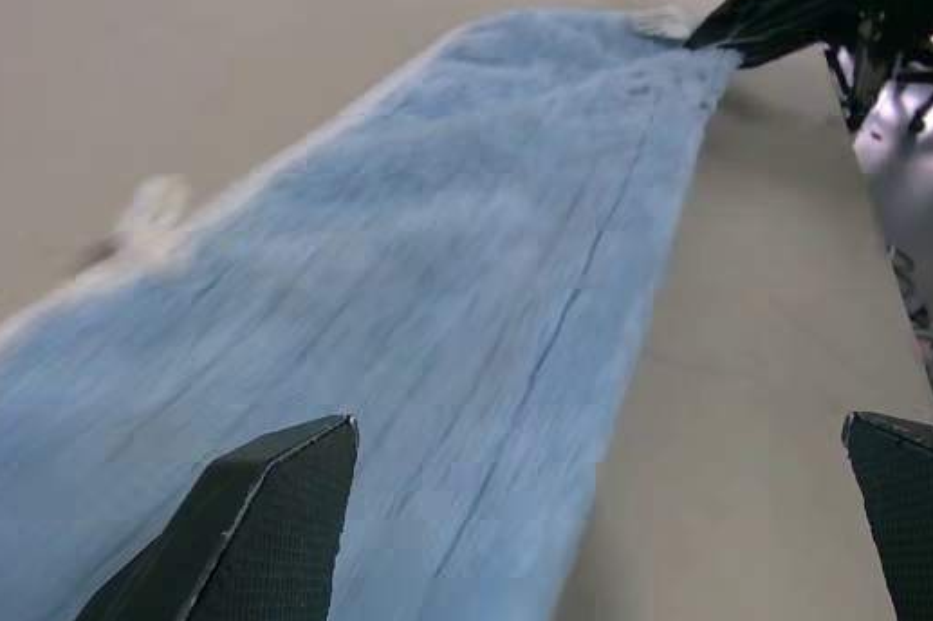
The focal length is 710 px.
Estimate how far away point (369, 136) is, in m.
0.21
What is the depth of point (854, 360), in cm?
20.2
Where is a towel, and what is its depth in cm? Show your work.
Pixel: (412, 342)
Edges: (35, 305), (594, 489)
Size in pixels = √((594 − 35)² + (489 − 305)²) = 589 px
Actual size ≈ 12.4 cm
Distance from the camera = focal length × actual size ÷ size in pixels = 710 × 12.4 ÷ 589 = 14.9 cm
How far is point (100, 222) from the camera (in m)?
0.17
